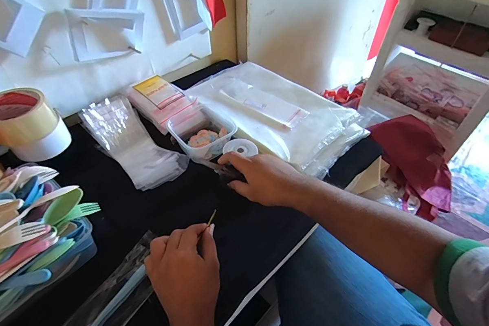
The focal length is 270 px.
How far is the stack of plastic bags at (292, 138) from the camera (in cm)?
65.1
